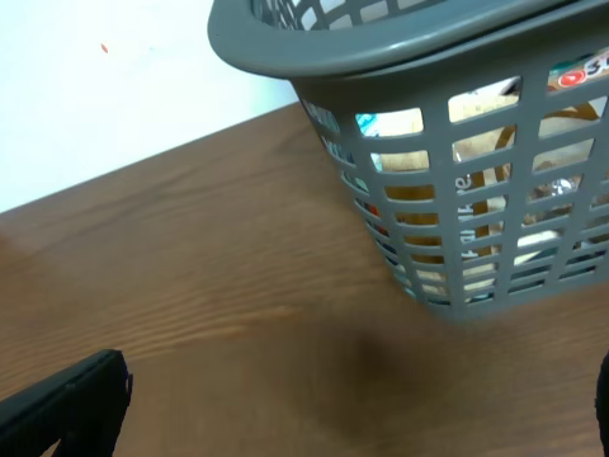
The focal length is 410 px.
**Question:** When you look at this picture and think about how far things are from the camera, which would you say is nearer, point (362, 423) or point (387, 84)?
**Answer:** Point (387, 84).

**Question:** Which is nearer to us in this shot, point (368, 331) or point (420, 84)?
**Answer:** Point (420, 84).

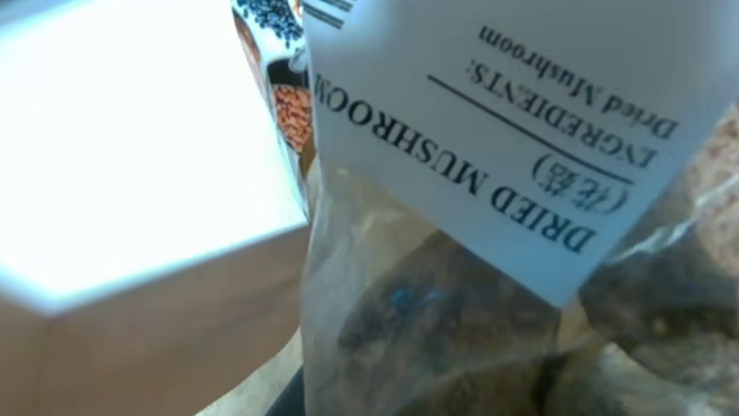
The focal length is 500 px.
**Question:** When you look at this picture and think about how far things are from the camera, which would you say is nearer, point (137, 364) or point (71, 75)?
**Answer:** Point (71, 75).

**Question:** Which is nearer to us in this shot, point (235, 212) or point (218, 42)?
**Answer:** Point (218, 42).

